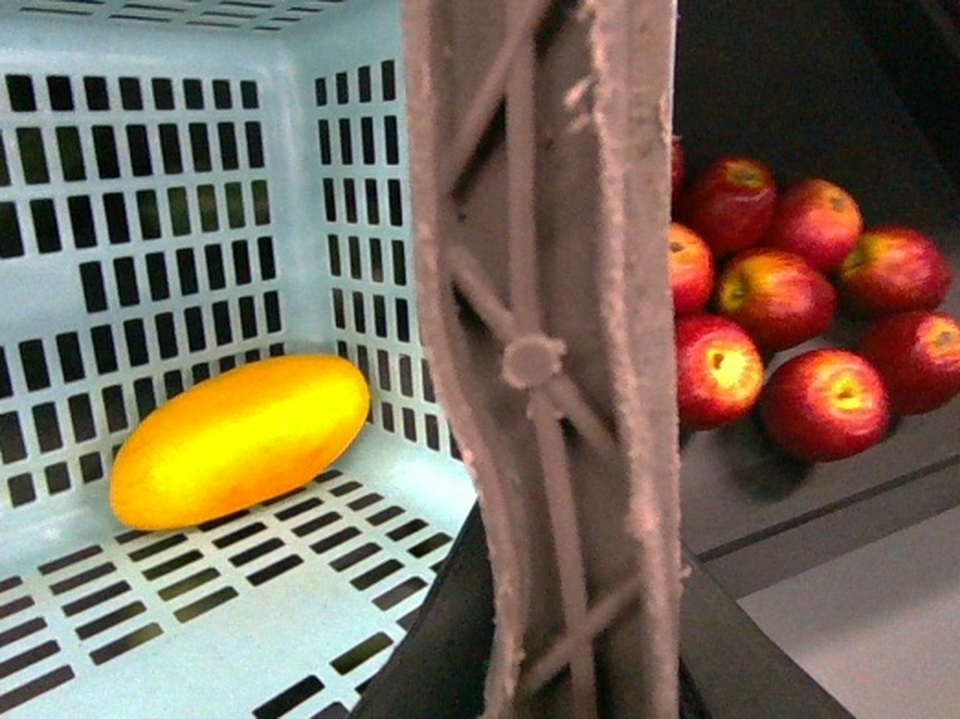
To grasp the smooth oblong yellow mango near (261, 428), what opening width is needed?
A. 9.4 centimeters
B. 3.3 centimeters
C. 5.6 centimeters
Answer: C. 5.6 centimeters
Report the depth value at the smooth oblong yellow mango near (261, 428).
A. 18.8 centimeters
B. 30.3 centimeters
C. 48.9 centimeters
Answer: B. 30.3 centimeters
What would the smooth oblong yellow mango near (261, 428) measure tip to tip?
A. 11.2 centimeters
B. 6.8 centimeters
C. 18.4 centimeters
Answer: A. 11.2 centimeters
